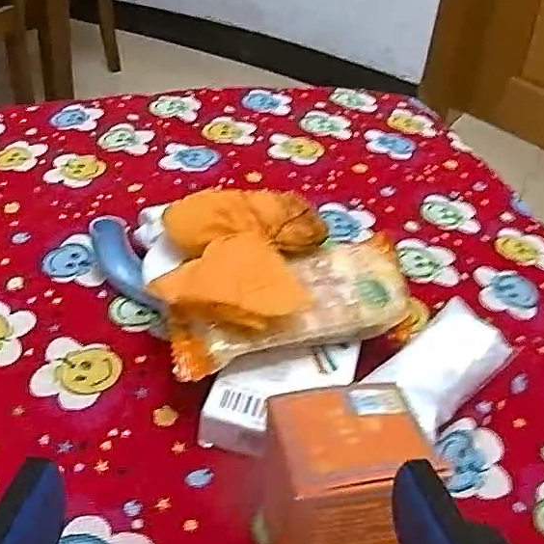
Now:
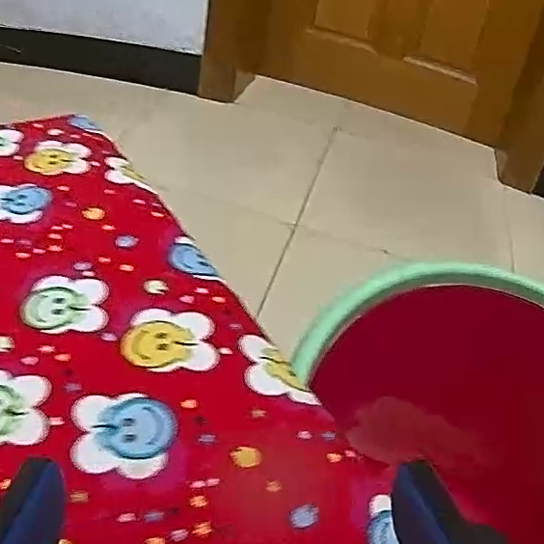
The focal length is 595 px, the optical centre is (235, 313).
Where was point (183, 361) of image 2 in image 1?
[535, 261]
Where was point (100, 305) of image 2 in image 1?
[473, 219]
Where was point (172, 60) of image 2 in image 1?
[389, 85]
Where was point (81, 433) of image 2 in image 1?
[481, 287]
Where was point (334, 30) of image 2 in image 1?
[538, 82]
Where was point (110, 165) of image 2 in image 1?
[450, 137]
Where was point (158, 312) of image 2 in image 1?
[513, 231]
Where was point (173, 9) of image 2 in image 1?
[396, 38]
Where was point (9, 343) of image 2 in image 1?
[417, 227]
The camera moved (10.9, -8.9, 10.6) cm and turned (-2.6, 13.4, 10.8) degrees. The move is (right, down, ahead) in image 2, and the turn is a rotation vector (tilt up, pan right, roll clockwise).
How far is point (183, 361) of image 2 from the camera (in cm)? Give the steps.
Same point in image 1: (535, 261)
Lens distortion: too large to triangulate
Estimated depth ≈ 23.6 cm
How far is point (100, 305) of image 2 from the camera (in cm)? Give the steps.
Same point in image 1: (473, 219)
Lens distortion: too large to triangulate
Estimated depth ≈ 25.7 cm
